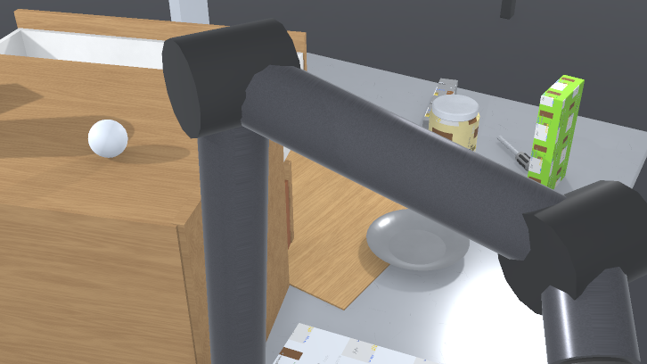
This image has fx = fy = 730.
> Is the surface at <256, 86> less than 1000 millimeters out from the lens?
Yes.
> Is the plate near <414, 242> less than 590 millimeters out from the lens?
No.
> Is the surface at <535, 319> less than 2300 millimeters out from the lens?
Yes.
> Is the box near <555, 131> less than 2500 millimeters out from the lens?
Yes.
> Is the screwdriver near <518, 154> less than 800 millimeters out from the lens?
No.
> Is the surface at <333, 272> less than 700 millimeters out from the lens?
No.
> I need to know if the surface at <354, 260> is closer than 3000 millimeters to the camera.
Yes.
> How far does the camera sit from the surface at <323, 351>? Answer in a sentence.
The surface at <323, 351> is at a depth of 929 millimeters.
